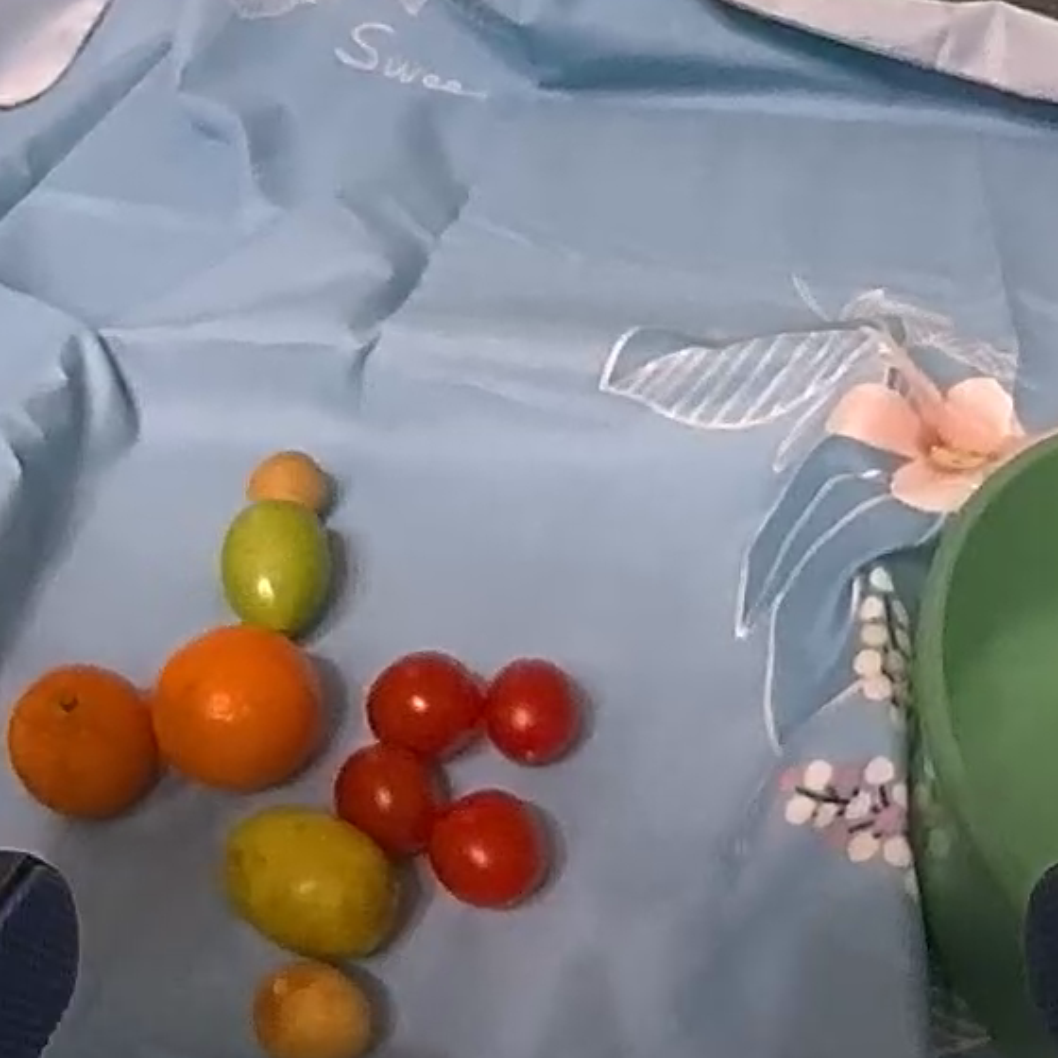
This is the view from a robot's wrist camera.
Before grasping, the arm should get the small orange fruit seen at (82, 745) into the image centre. Should the camera yaw left or right? -> left
Would a person facing the camera see the red tomato seen at (490, 854) to the right of the small orange fruit seen at (82, 745)? -> no
